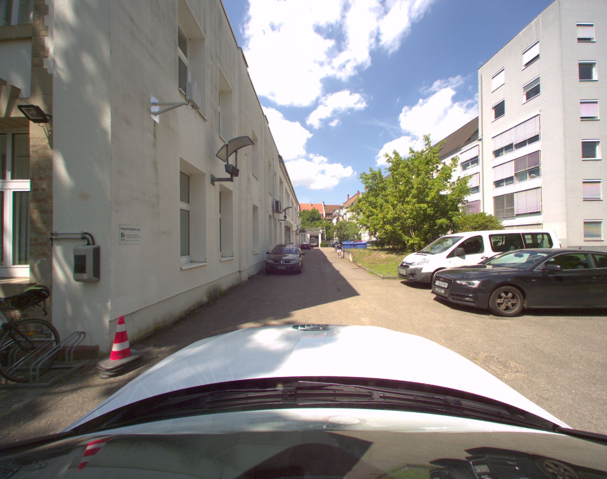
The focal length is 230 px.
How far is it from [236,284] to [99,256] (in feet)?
16.8

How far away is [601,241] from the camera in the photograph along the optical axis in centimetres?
1736

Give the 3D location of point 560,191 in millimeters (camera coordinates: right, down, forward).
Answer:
(19822, -3637, 17825)

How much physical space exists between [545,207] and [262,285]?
2429 cm

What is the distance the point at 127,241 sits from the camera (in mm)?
3295

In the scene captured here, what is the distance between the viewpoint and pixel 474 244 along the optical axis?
7.72 meters

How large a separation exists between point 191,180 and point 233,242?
268cm

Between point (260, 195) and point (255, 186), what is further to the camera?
point (260, 195)

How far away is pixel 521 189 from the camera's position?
67.8 ft

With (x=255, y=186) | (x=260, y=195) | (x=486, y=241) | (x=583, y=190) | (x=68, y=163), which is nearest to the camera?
(x=68, y=163)

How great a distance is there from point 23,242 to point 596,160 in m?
30.6

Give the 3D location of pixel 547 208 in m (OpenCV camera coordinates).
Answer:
(19.77, -2.41, 18.69)

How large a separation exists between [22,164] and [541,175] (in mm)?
29256

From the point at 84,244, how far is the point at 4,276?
175 centimetres

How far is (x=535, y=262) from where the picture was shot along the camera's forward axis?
15.9ft

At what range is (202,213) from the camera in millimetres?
5862

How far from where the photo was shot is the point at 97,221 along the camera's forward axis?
311cm

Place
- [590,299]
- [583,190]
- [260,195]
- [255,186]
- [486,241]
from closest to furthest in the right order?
[590,299] → [486,241] → [255,186] → [260,195] → [583,190]

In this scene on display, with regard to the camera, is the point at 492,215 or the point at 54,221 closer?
the point at 54,221

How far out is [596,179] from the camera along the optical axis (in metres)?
17.4

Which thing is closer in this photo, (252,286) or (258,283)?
(252,286)

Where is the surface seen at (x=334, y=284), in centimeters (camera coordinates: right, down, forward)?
(99, 167, 827)

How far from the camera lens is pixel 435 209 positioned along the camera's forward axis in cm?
1438
